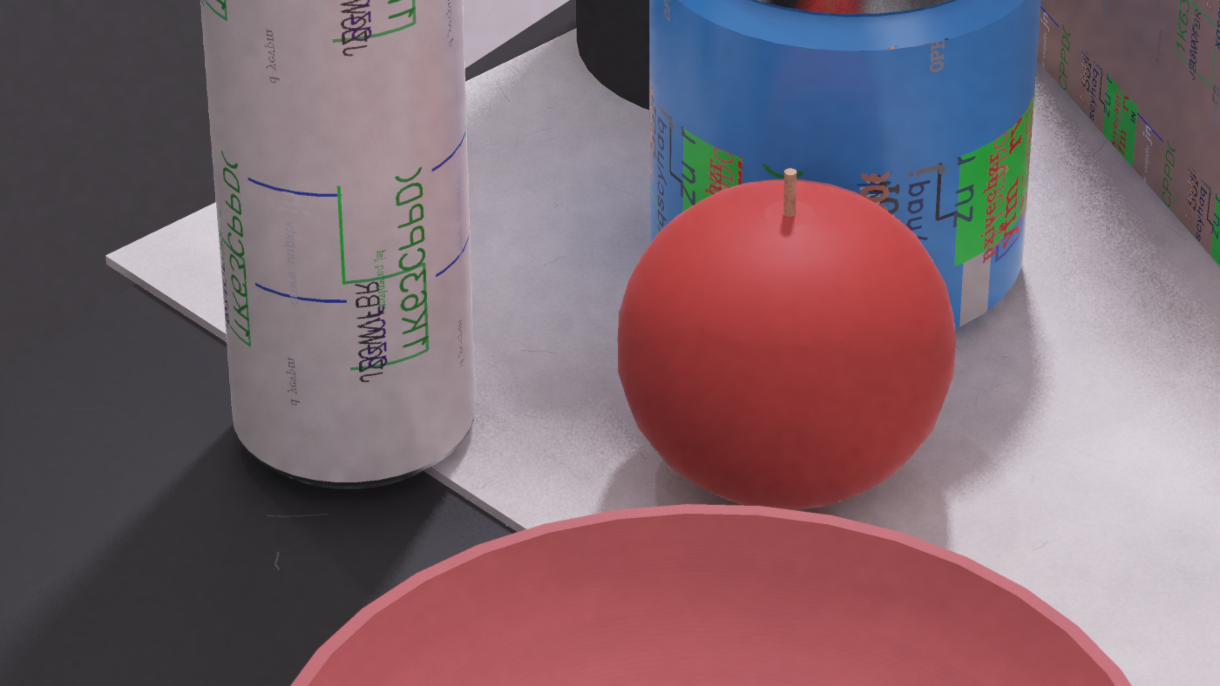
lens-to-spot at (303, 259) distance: 77.1 centimeters
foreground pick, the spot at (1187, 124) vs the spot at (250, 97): the spot at (250, 97)
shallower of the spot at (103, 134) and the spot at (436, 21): the spot at (436, 21)
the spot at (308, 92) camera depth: 74.8 centimeters
